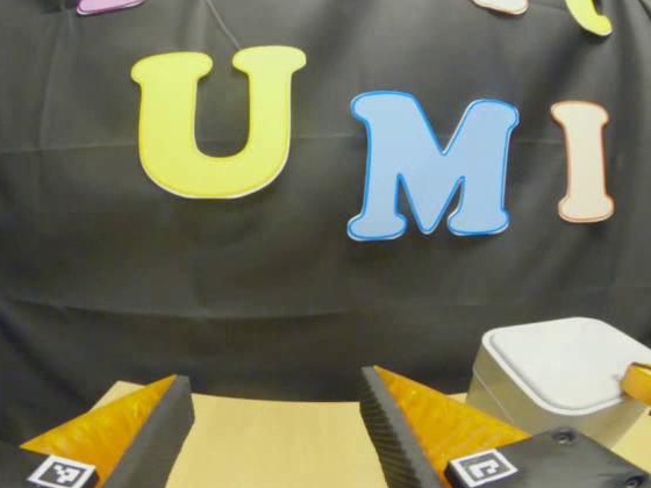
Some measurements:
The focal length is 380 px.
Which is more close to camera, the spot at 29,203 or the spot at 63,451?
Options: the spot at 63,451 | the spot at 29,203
the spot at 63,451
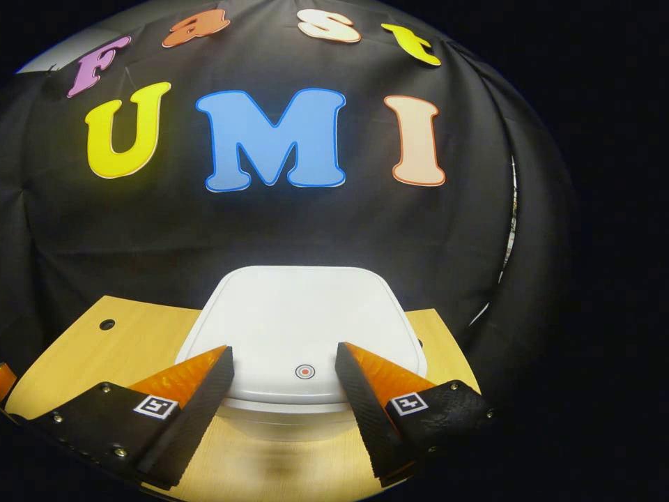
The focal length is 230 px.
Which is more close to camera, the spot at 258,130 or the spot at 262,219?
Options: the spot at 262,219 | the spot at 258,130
the spot at 258,130
